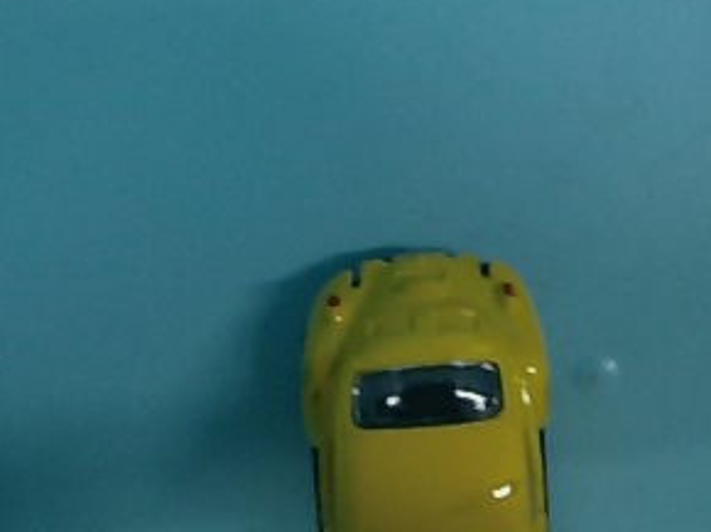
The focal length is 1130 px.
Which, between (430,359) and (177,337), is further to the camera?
(177,337)

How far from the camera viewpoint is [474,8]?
223 millimetres

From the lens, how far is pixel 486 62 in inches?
8.84

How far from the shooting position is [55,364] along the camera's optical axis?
24.0 cm

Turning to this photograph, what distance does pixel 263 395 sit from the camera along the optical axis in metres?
0.239

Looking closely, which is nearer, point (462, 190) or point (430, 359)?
point (430, 359)

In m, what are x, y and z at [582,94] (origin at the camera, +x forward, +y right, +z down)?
(0.225, 0.046, -0.035)

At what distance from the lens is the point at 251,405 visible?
240 mm

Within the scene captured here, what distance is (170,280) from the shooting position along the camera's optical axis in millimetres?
235

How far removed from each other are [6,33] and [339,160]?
0.068 m

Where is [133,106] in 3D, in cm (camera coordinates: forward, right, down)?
(22.9, -4.3, -3.1)

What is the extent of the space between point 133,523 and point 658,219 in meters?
0.126

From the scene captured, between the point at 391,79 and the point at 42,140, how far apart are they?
0.069 m

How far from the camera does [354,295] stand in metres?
0.218

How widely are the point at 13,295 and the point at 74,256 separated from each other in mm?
15

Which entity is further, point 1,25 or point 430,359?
point 1,25

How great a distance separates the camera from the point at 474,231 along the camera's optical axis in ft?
0.758

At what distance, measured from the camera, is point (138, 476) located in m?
0.244

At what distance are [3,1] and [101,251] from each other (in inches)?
2.03

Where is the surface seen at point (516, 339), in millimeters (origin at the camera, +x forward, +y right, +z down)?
(209, 30, 14)

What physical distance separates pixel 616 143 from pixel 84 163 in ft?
0.348
